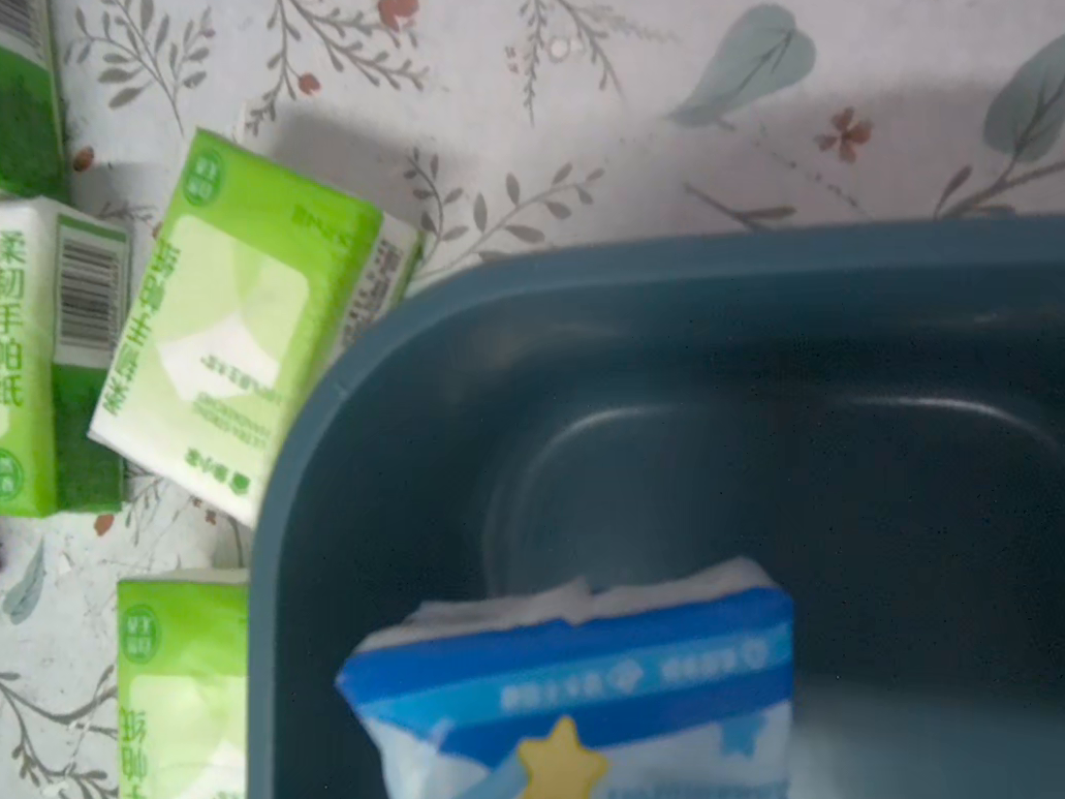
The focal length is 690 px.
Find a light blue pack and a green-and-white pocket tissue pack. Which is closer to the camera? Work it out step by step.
Light blue pack: pixel (580, 725), depth ≈ 6.9 cm
Green-and-white pocket tissue pack: pixel (283, 264), depth ≈ 15.1 cm
Comparison: 6.9 < 15.1
Closer to the camera: light blue pack
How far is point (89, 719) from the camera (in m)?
0.20
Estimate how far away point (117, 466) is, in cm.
19.0
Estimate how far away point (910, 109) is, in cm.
14.6
